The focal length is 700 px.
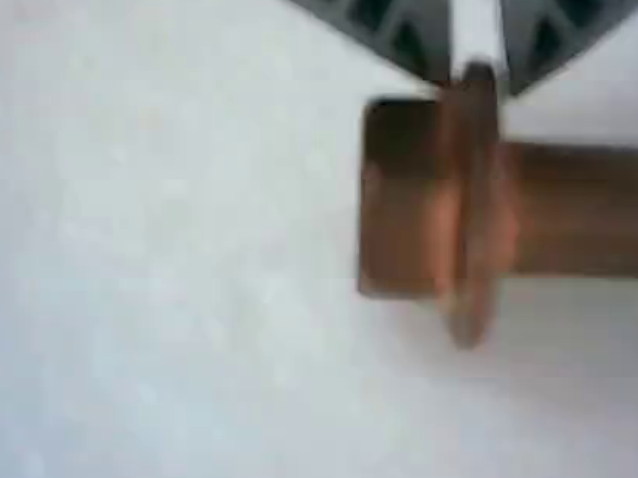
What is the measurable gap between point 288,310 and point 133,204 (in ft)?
0.144

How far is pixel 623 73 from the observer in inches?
5.65

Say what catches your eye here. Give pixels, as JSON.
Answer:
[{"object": "copper-coloured bolt", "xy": [449, 206]}]

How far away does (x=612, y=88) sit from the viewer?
0.475ft

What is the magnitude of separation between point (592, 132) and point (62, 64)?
4.32 inches

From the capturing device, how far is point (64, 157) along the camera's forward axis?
0.488 feet

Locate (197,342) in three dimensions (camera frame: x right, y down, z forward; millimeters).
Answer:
(-30, 25, 169)

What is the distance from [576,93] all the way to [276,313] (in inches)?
3.16

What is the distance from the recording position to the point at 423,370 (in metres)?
0.173

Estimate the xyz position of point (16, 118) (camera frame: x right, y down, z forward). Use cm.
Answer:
(-6.5, -2.6, 14.5)

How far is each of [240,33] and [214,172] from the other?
30 mm

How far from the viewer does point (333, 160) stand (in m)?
0.150

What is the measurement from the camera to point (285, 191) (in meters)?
0.153

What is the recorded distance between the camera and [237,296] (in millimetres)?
164

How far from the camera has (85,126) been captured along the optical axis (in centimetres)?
14.6
